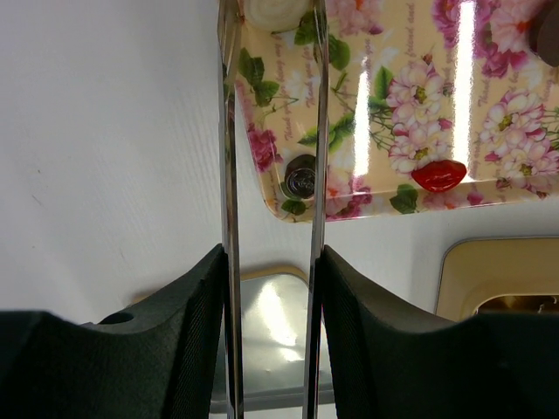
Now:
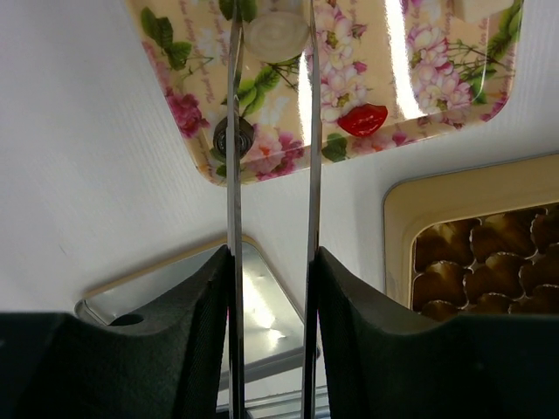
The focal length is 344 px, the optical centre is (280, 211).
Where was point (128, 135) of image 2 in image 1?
[203, 160]
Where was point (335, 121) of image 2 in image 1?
[409, 173]
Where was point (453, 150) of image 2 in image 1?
[530, 216]
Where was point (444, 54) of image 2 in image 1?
[537, 120]
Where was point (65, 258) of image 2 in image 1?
[123, 263]
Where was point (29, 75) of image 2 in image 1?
[124, 96]
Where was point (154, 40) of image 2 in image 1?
[245, 78]
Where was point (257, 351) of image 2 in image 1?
[287, 380]
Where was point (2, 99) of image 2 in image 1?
[97, 115]
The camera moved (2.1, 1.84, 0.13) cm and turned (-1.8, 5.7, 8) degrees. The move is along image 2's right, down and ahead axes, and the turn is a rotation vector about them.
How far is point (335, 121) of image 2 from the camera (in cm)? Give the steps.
Same point in image 1: (409, 173)
Lens distortion: small
With the camera's turn undone = (409, 173) rotated by (1.8, -5.7, -8) degrees = (365, 149)
Disparity in x = 365 - 335 = 30 px
Pixels from centre = 365 - 280 = 85 px
Depth = (focal length * move right - pixels from centre * move ahead) / disparity = (344 * 2.1 - 85 * 0.13) / 30 = (722.4 - 11.05) / 30 = 711.35 / 30 = 23.7 cm
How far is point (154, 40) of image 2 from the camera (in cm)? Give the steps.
Same point in image 1: (245, 78)
Lens distortion: small
With the camera's turn undone = (245, 78) rotated by (1.8, -5.7, -8) degrees = (190, 72)
Disparity in x = 190 - 154 = 36 px
Pixels from centre = 190 - 280 = -90 px
Depth = (focal length * move right - pixels from centre * move ahead) / disparity = (344 * 2.1 - (-90) * 0.13) / 36 = (722.4 - (-11.7)) / 36 = 734.1 / 36 = 20.4 cm
